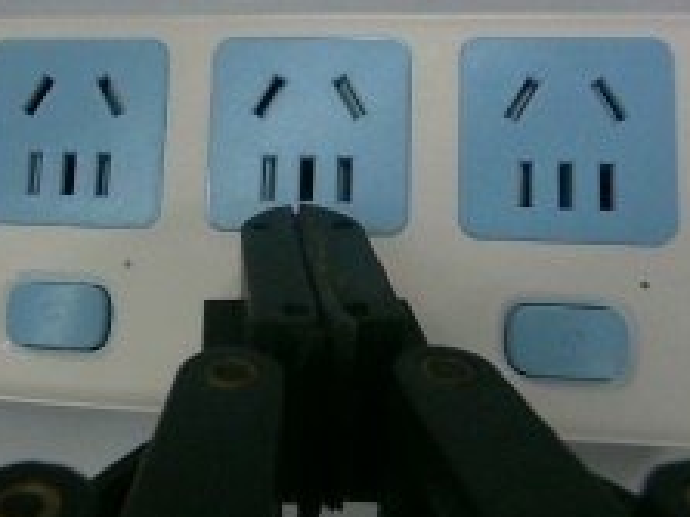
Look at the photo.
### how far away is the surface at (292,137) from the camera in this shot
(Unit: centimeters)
11.5 cm

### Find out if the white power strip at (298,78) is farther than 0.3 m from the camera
no

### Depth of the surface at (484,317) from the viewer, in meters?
0.114 m

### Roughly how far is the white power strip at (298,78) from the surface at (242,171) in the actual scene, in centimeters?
1.9 cm

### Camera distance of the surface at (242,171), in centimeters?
11.4 cm

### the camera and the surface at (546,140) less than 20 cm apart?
yes

